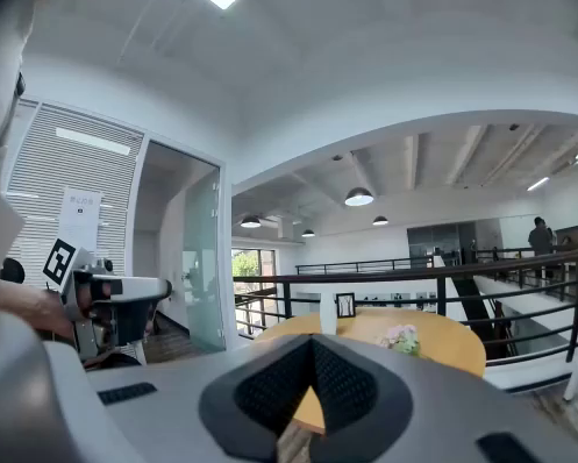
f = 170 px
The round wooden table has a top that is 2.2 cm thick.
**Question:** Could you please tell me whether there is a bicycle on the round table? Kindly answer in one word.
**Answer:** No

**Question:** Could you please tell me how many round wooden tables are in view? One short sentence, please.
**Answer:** There is one round wooden table in view.

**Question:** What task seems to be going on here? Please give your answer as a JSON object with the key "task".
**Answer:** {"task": "moving a gripper near a round wooden table that has flowers and a small frame on it"}

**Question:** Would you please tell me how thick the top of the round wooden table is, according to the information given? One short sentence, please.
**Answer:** The top of the round wooden table is 2.2 cm thick.

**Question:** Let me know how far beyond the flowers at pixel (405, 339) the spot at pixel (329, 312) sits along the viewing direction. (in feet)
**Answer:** 0.8 feet

